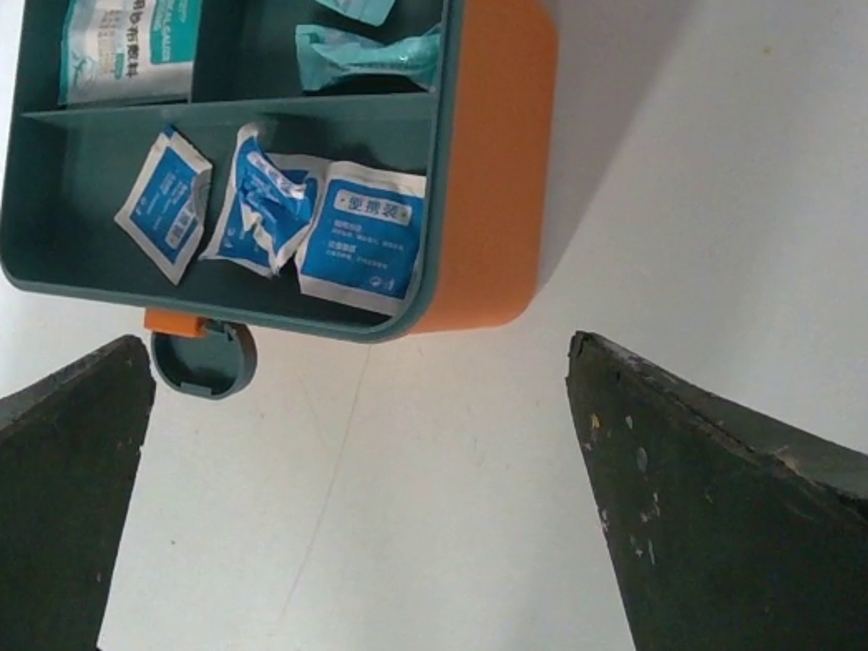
**To separate the flat white-and-teal pack at pixel (133, 30) from the gripper, is it good advice to move the flat white-and-teal pack at pixel (133, 30) toward the camera image's left?**
Yes

**If this photo were printed as a transparency, would the flat white-and-teal pack at pixel (133, 30) appear on the right or left when viewed face-up?**
Left

**To get rid of the part of the teal tray at pixel (224, 110) with a single half-width crop, which side should I cut away, right or left?**
Left

**Would the centre of the photo get closer to the small teal latch at pixel (204, 359) if the small teal latch at pixel (204, 359) were nudged slightly rightward?**
Yes

**Is the teal tray at pixel (224, 110) closest to the right or left edge of the photo?**
Left

**If you stood in front of the camera looking at it, would the small teal latch at pixel (204, 359) be on your left?**
No

